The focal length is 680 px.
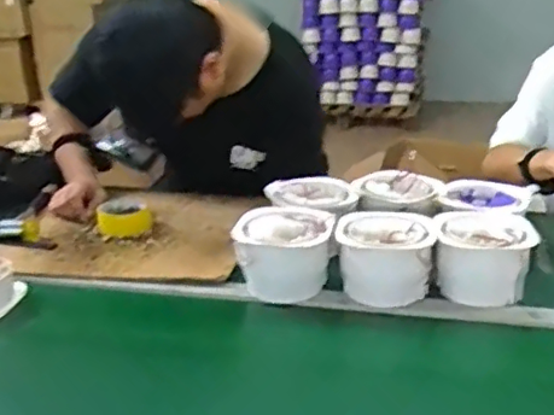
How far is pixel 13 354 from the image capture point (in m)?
0.896

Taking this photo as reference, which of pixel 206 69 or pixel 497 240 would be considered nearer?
pixel 497 240

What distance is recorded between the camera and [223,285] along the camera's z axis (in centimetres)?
102.2

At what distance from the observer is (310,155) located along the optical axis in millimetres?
1434

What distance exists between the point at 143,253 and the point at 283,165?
398 mm

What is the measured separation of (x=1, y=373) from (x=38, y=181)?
58.3cm

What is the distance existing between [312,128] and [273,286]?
0.497 metres

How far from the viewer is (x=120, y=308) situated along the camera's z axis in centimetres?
97.2

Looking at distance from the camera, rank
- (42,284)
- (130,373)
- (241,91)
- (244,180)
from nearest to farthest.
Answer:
1. (130,373)
2. (42,284)
3. (241,91)
4. (244,180)

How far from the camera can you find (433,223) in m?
0.993

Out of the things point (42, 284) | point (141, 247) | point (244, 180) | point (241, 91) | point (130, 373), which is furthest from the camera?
point (244, 180)

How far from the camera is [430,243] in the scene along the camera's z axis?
3.048 ft

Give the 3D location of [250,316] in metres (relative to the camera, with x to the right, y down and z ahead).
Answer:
(-0.037, 0.155, 0.963)

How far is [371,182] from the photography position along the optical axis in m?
1.167

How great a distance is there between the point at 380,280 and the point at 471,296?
13.3cm

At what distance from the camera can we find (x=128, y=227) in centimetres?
121.6

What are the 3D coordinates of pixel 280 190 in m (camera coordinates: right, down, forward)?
(0.007, -0.030, 1.168)

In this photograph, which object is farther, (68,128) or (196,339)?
(68,128)

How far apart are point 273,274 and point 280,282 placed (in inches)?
0.72

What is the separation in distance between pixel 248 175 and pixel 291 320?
1.607ft

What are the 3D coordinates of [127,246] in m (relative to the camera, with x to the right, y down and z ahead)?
(-0.244, 0.065, 1.130)

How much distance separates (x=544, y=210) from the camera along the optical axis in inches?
54.60

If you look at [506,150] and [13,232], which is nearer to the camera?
[13,232]
